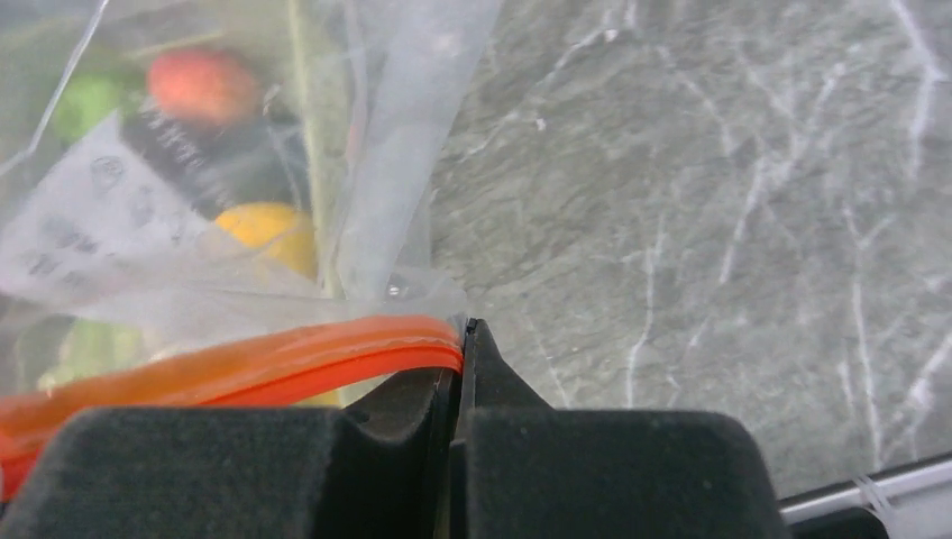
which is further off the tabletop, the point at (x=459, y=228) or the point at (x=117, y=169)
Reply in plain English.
The point at (x=117, y=169) is higher.
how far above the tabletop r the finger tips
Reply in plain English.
I'd estimate 18.2 cm.
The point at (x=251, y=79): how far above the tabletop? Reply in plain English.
Its height is 3.3 cm.
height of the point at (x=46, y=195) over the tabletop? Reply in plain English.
It's 6.2 cm up.
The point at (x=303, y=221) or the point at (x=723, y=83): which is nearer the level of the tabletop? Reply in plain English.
The point at (x=723, y=83) is lower.
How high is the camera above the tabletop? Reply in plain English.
The camera is at 32.9 cm.
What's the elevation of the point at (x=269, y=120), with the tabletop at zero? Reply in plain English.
Its height is 2.9 cm.
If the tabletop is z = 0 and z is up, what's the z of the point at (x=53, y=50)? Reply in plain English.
It's 5.8 cm up.
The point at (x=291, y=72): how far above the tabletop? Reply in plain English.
Its height is 2.6 cm.
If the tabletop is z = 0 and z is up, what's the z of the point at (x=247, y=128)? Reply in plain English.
Its height is 3.3 cm.
